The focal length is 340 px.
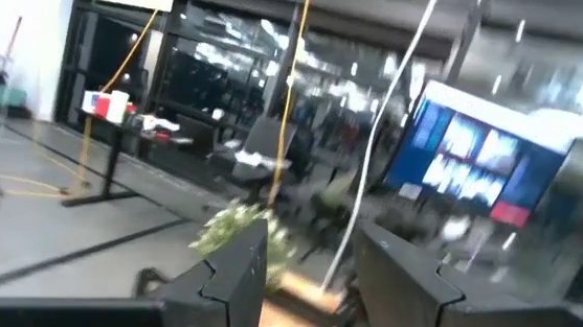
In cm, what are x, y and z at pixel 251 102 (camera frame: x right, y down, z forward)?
(-46.6, -70.2, 394.4)

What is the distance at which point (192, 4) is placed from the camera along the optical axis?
4.084 metres

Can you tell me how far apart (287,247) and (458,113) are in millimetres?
810

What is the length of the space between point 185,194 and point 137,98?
149.2 cm

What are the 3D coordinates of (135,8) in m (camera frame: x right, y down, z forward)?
(-2.022, -2.005, 4.337)

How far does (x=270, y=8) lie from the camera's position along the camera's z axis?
3.678m

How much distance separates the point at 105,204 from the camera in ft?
9.785

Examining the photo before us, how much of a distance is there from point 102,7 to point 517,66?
16.342ft

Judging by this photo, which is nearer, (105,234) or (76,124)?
(105,234)

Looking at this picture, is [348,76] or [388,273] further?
[348,76]

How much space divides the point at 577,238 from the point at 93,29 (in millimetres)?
6100

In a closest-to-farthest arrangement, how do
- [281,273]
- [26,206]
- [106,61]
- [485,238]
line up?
[281,273], [485,238], [26,206], [106,61]

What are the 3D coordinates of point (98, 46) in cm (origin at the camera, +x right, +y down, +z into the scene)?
(-267.3, -162.5, 460.6)

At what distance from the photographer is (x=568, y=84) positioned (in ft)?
10.019

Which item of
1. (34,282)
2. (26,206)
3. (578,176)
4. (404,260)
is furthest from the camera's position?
(578,176)

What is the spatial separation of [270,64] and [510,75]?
235.5 cm

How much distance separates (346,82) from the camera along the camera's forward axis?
362.6 centimetres

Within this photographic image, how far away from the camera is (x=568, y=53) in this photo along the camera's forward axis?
304.3 centimetres

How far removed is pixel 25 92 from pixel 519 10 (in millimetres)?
5755

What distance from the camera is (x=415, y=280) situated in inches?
2.63

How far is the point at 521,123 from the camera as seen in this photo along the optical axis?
1.206 meters

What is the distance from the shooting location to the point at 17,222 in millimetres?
2255

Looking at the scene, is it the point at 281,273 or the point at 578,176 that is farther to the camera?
the point at 578,176
